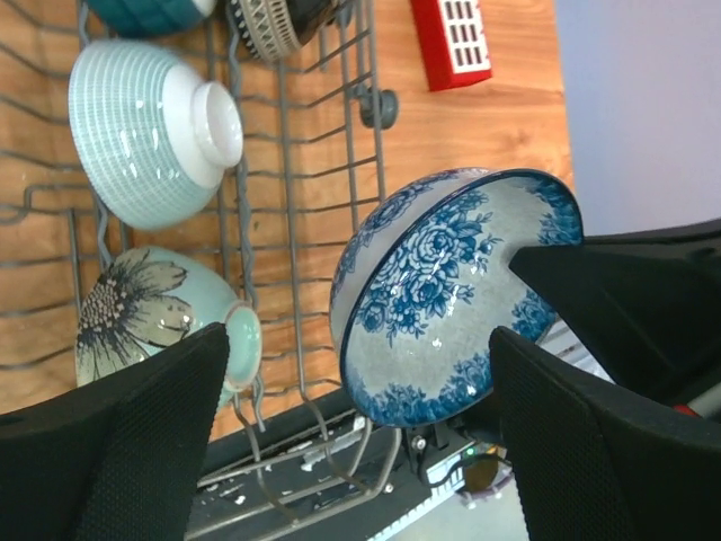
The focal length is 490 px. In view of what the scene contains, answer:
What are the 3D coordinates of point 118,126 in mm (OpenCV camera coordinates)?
(-124, -73, 247)

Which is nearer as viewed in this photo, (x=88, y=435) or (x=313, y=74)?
(x=88, y=435)

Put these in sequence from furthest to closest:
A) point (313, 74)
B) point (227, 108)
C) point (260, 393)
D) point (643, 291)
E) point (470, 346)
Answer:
point (313, 74)
point (260, 393)
point (227, 108)
point (470, 346)
point (643, 291)

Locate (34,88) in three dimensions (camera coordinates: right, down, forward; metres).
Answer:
(-0.204, -0.114, 0.301)

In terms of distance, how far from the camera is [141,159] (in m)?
0.255

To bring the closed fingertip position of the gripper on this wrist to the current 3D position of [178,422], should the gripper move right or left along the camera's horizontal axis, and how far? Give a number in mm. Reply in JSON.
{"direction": "left", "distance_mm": 40}

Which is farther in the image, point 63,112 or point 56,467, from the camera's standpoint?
point 63,112

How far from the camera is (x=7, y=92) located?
0.293m

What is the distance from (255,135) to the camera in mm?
381

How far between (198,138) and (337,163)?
0.181m

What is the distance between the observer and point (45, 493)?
64mm

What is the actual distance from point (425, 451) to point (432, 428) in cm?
2.3

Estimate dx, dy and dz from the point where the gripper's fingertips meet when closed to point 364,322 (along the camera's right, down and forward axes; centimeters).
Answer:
(0.3, 0.4, 7.0)

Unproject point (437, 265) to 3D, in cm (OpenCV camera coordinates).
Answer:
(3.7, -0.2, 23.6)

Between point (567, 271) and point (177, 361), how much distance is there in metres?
0.164

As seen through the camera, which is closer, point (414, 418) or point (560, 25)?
point (414, 418)

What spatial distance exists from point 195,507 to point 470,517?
0.316 m

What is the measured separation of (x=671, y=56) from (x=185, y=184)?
593 millimetres

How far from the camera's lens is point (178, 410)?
11.1 centimetres

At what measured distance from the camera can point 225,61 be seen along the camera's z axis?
37.2cm

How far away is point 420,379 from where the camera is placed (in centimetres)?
23.0

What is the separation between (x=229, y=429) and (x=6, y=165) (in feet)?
0.771

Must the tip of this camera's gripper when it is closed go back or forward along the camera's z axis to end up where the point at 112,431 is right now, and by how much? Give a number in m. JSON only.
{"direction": "back", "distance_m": 0.068}

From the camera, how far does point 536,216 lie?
205 millimetres

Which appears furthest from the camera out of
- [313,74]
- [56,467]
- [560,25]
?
[560,25]

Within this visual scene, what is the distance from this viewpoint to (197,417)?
123mm

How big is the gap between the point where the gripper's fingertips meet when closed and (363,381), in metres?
0.061
